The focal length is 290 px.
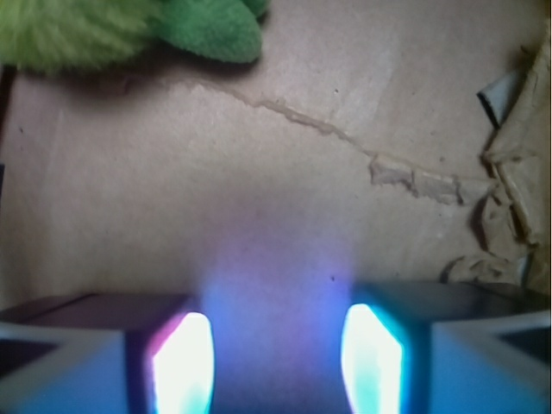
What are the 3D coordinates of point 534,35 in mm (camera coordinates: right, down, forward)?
(61, -39, 54)

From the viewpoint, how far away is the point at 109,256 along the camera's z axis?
0.061 m

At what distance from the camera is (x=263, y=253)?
6.0cm

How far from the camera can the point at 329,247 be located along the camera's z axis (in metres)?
0.060

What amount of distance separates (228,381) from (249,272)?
2.6 cm

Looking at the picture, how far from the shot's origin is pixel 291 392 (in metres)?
0.062

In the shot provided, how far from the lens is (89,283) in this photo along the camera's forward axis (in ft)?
0.200

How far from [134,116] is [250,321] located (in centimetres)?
5.0

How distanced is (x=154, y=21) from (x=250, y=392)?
2.95 inches

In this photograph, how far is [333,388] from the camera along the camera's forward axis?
6.2 centimetres

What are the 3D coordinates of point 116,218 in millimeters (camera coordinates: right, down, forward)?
(-31, 2, 60)

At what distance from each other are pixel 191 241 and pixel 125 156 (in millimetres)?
23

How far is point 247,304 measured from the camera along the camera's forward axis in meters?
0.061

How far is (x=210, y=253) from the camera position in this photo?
6.1 cm

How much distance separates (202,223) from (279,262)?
18mm

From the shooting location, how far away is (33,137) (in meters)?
0.058

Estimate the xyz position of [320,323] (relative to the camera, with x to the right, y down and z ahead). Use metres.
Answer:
(0.013, 0.024, 0.061)

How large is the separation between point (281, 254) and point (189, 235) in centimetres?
2.0
